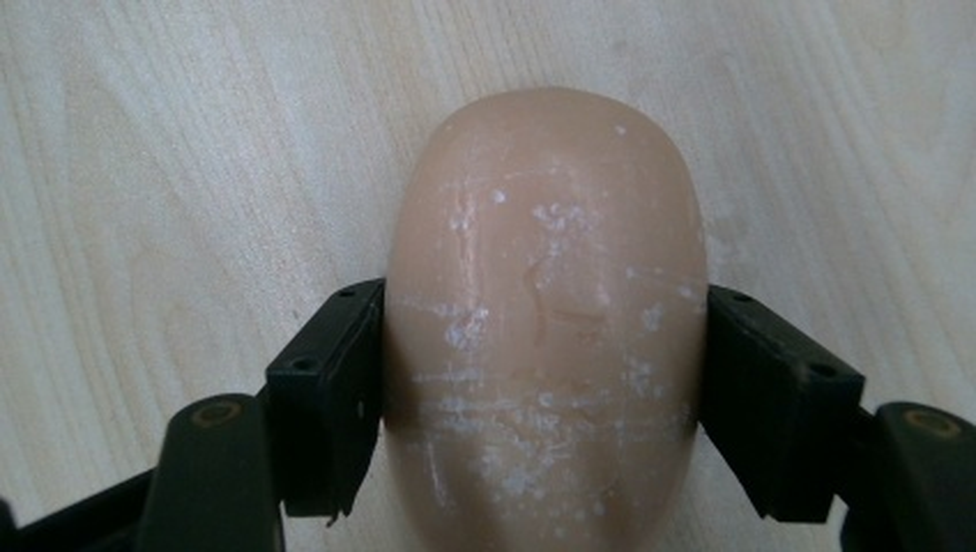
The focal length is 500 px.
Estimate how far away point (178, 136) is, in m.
0.105
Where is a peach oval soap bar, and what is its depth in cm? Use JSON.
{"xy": [546, 284], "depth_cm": 6.9}
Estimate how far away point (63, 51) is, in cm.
10.3
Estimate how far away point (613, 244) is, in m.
0.069
